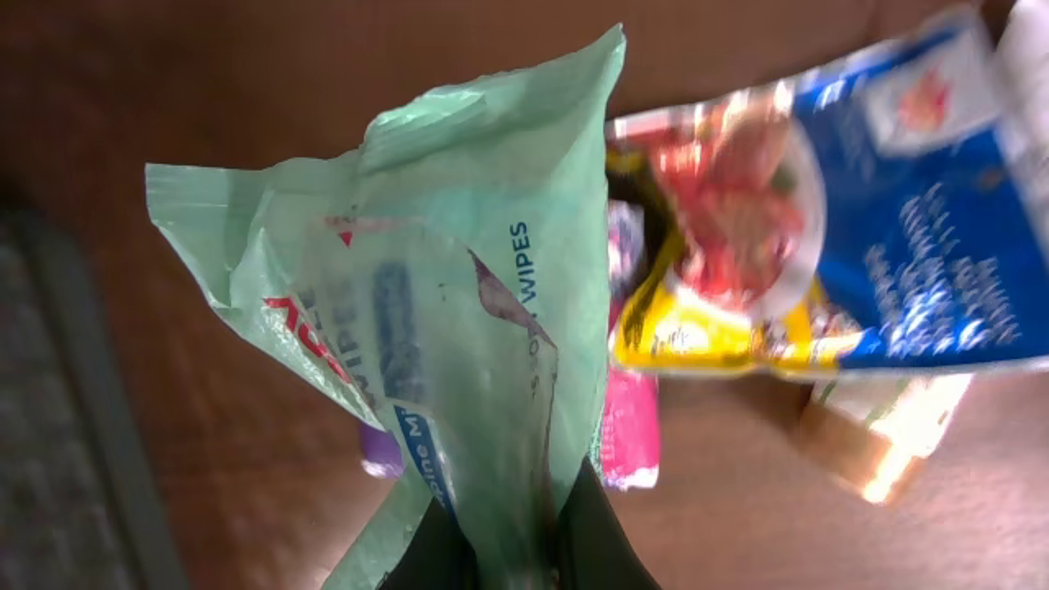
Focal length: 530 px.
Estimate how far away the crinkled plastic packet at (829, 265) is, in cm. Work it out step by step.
True span ≈ 13.0 cm
Edges: (818, 67), (836, 372)
Span in the image = √((836 - 818)² + (372 - 67)²) = 306 px
Depth = focal length × true span / span in the image = 530 × 13.0 / 306 = 22.5 cm
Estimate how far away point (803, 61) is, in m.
0.236
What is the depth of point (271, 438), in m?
0.310
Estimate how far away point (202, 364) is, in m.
0.310
